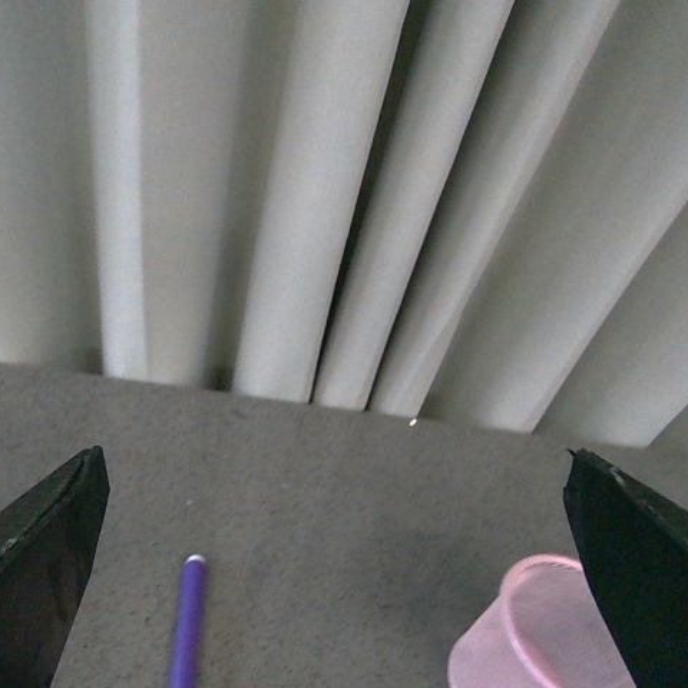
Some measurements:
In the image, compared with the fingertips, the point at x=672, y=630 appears lower.
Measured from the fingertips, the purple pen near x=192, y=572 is 33.3 cm away.
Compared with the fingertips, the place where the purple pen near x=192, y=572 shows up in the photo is lower.
